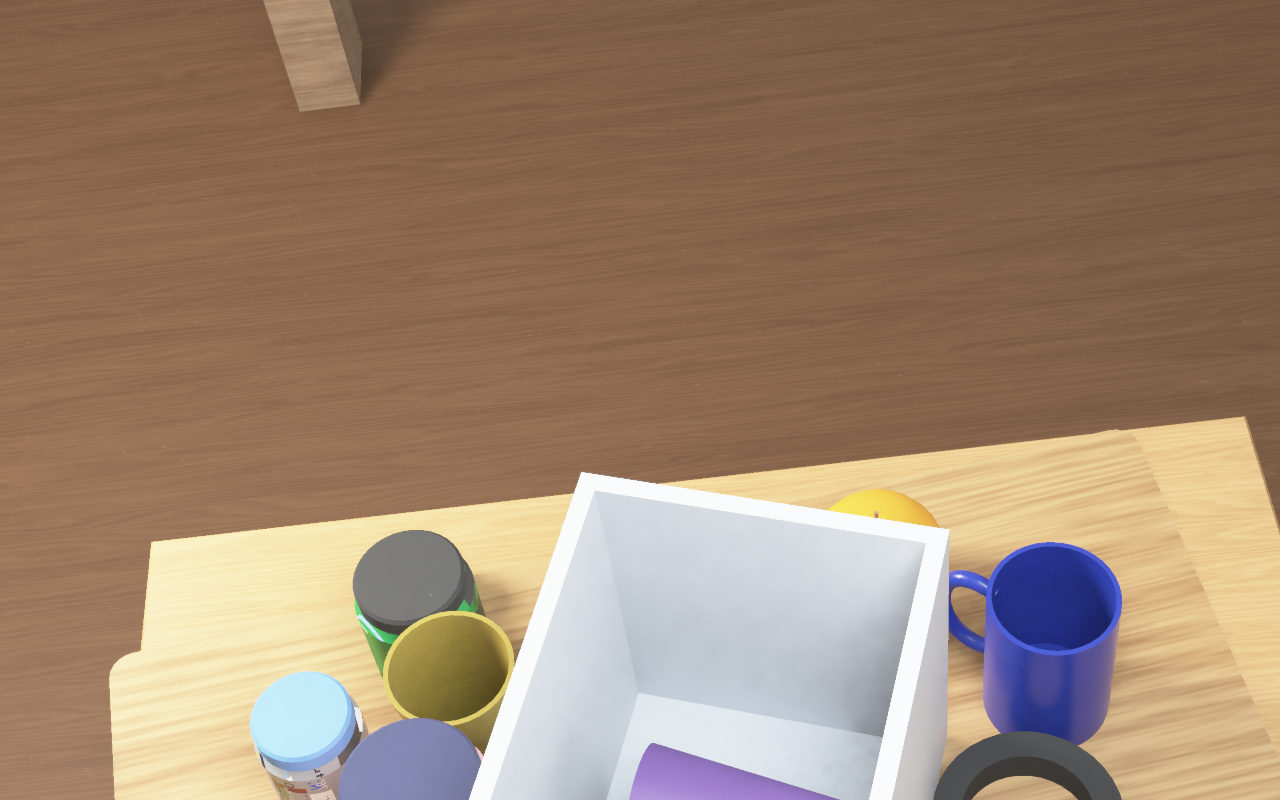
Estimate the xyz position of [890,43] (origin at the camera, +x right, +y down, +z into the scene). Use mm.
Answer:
(335, -476, 2810)

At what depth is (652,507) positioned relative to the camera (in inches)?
44.41

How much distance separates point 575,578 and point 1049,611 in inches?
12.40

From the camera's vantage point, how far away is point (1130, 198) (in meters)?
2.60

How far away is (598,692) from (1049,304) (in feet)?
4.69

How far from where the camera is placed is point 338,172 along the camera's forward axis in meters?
2.77

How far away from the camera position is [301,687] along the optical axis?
122.0 centimetres

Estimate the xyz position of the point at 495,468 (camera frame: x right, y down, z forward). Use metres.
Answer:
(-0.168, 0.080, 2.448)

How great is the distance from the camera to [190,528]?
2443 mm

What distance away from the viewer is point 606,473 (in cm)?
242.6

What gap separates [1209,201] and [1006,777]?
1.50 metres

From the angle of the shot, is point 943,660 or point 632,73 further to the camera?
point 632,73

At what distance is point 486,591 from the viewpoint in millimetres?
1362

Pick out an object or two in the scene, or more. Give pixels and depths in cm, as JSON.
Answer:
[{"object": "mug", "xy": [1051, 617], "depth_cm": 126.5}, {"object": "cup", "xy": [451, 672], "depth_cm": 125.9}]

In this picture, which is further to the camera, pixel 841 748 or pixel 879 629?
pixel 841 748

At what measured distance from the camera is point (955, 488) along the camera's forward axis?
137.1 centimetres

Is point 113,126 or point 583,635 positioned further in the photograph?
point 113,126

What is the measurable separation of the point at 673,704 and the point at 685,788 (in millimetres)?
192
